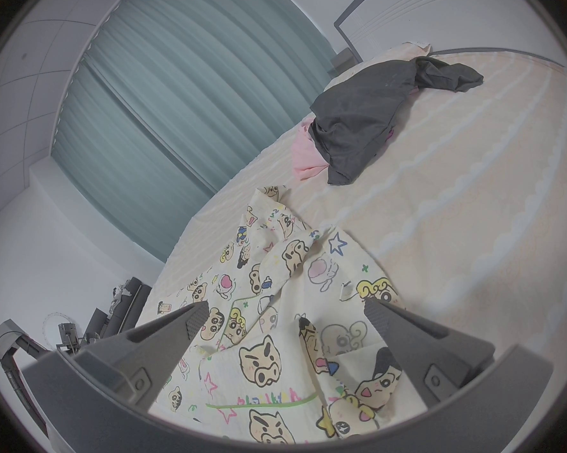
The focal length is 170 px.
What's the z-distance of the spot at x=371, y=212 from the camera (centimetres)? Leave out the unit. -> 18.7
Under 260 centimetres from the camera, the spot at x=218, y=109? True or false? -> True.
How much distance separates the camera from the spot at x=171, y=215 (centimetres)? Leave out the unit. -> 171.5
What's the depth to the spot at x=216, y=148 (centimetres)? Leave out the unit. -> 136.4
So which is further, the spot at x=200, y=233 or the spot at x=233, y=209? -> spot at x=200, y=233
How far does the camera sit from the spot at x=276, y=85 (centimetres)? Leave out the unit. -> 110.1
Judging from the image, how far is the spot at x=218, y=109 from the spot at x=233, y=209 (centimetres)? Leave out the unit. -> 115.2
